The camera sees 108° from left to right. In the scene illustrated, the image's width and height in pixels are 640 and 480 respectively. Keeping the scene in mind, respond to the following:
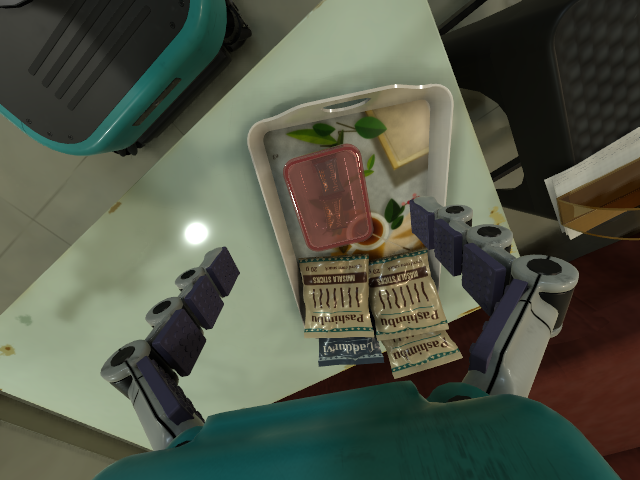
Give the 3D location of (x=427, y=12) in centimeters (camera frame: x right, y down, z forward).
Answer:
(11.3, -24.0, 24.6)

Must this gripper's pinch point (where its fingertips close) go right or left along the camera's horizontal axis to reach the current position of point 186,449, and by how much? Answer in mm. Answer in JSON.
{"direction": "left", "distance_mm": 23}

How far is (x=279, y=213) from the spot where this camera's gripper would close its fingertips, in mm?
198

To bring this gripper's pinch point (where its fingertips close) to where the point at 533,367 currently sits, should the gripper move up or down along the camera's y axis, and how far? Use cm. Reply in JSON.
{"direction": "down", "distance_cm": 3.2}

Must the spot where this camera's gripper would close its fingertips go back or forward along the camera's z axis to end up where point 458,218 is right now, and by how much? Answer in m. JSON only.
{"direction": "back", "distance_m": 0.043}

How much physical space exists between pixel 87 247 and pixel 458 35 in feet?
2.163

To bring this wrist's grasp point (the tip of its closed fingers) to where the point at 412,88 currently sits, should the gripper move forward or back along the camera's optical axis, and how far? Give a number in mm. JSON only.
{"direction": "forward", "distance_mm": 96}

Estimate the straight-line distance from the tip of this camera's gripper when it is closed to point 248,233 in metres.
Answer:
0.242

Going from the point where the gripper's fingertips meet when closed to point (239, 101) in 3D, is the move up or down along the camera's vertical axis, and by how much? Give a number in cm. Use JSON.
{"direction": "up", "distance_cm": 16.5}

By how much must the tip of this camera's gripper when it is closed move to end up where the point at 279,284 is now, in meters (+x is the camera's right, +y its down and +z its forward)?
(-0.071, 0.080, 0.264)

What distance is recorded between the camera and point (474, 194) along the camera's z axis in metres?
0.344

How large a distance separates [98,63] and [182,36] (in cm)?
15.7

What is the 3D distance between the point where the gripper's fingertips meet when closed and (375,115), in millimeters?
217

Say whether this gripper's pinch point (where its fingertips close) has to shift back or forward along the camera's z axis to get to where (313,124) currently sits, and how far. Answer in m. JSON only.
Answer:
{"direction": "forward", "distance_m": 0.141}

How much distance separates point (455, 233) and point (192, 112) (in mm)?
771

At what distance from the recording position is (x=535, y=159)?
33.0 centimetres

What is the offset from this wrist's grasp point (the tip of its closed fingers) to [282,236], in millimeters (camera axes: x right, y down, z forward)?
(-54, -4, 194)

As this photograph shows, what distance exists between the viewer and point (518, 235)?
2.836 ft

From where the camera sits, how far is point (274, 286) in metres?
0.416

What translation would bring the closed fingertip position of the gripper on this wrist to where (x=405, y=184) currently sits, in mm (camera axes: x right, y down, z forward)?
(122, -77, 180)
